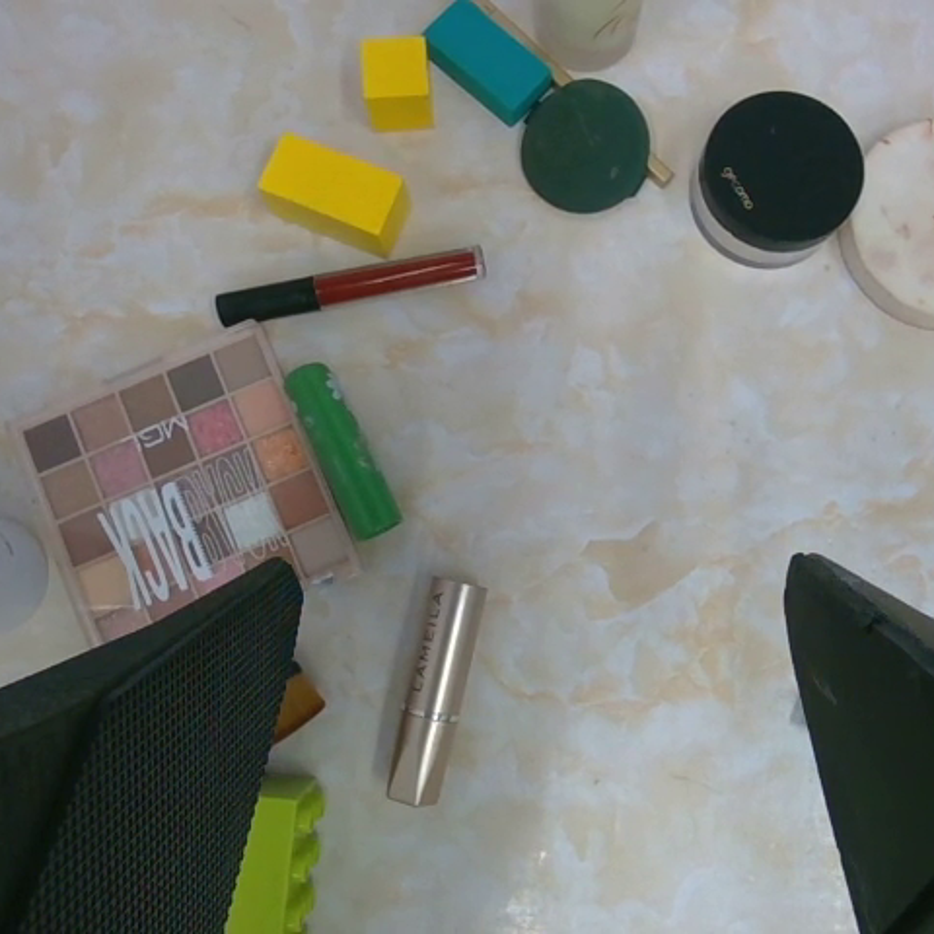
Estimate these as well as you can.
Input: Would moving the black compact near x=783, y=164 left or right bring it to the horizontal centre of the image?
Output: Left
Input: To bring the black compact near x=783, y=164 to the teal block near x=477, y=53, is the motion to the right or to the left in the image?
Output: Left
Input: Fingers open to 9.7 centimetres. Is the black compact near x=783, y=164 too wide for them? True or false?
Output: False
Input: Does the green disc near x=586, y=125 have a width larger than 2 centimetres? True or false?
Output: True
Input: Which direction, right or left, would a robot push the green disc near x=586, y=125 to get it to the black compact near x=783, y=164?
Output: Right
